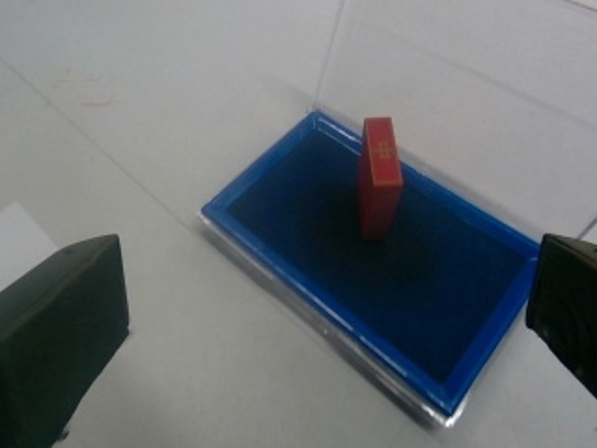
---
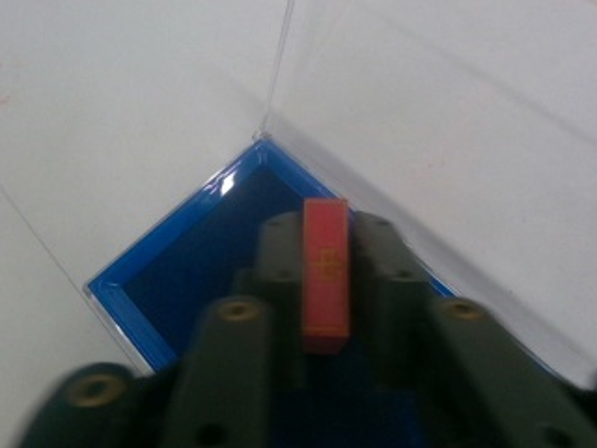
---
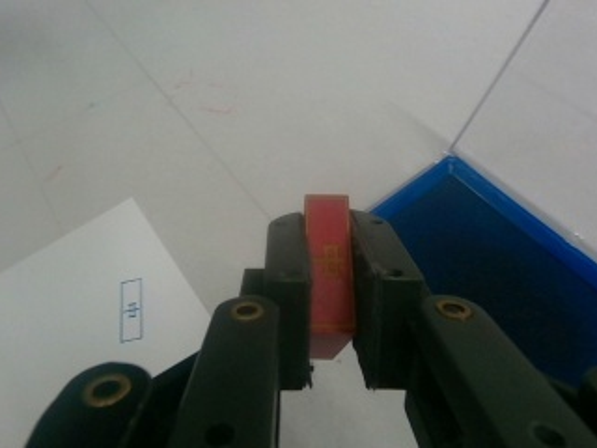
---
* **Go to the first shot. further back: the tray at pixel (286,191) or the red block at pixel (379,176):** tray
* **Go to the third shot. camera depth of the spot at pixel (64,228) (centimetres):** 21.1
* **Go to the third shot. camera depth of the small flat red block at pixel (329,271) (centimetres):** 9.3
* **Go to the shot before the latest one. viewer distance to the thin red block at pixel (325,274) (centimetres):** 9.3
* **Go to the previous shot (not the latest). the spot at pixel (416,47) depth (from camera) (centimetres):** 19.1
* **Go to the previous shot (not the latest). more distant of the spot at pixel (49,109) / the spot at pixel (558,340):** spot at pixel (49,109)
